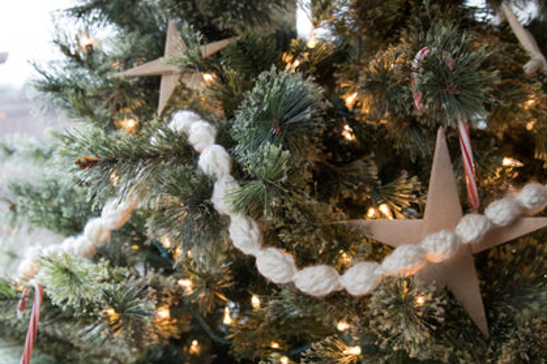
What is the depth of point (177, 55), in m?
0.698
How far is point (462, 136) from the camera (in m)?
0.569
